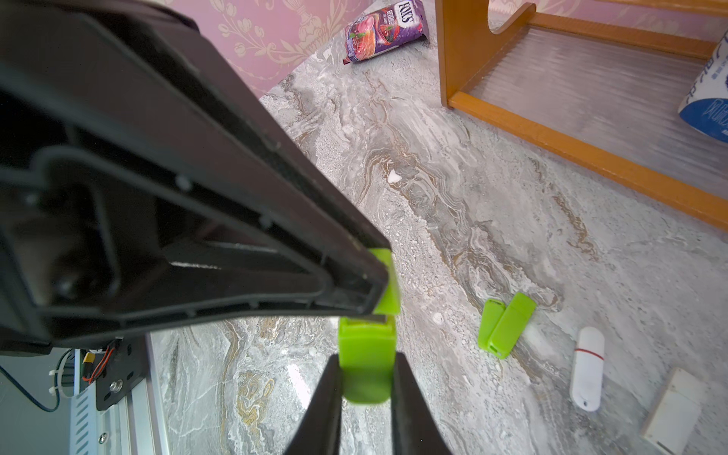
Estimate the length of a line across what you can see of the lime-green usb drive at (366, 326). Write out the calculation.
Actual size ≈ 1.8 cm
Edges: (338, 323), (395, 329)
Apparent size = √((395 − 338)² + (329 − 323)²) = 57 px
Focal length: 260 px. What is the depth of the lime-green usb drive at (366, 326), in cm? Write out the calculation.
Distance = focal length × actual size ÷ apparent size = 260 × 1.8 ÷ 57 = 8.2 cm
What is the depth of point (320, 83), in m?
0.499
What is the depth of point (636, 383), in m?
0.195
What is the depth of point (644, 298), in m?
0.215
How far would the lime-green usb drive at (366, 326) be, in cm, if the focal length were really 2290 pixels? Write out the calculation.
Distance = focal length × actual size ÷ apparent size = 2290 × 1.8 ÷ 57 = 72.3 cm
